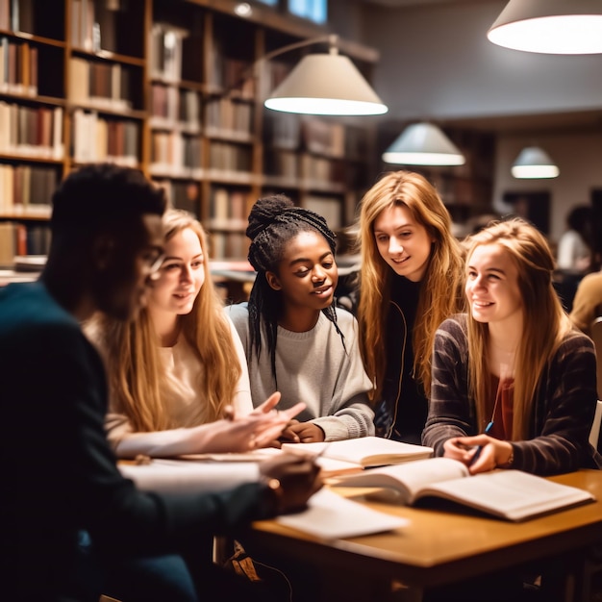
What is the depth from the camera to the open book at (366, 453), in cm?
194.8
